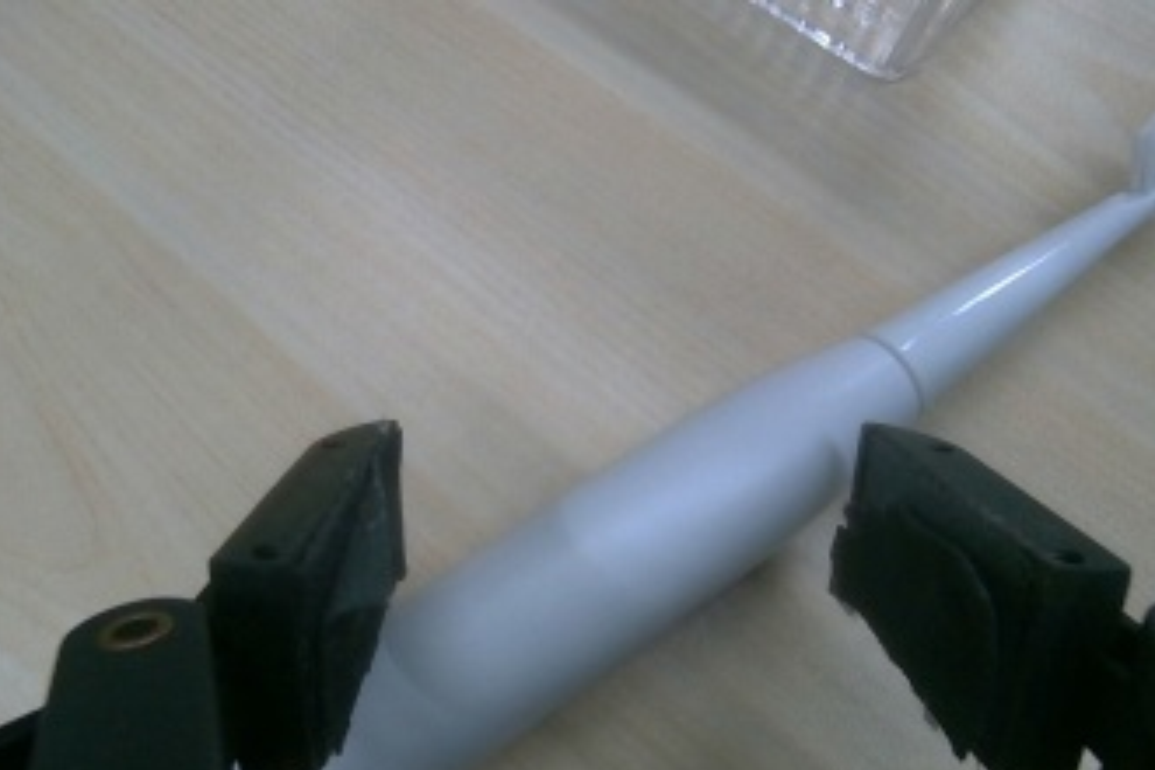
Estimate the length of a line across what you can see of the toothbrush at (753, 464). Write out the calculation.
True span ≈ 2.3 cm
Opposite edges: (714, 408), (797, 529)
Span in the image = √((797 − 714)² + (529 − 408)²) = 147 px
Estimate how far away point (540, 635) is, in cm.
10.8
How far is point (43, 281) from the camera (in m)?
0.146
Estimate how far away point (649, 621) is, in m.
0.112
